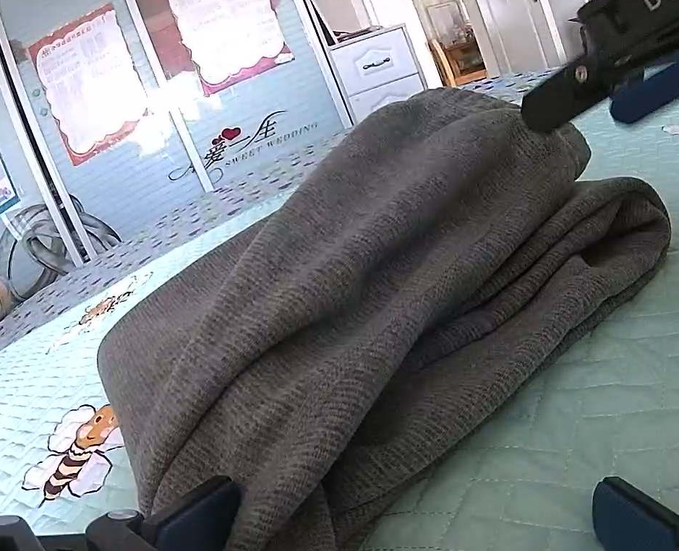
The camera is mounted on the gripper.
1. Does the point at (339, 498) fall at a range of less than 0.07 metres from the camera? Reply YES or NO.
NO.
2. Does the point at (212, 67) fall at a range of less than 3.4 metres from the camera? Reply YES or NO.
YES.
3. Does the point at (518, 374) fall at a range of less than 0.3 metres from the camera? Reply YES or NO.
YES.
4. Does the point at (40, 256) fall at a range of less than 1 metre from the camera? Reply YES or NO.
NO.
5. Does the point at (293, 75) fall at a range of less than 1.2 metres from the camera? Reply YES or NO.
NO.
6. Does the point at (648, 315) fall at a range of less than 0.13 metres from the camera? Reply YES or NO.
NO.
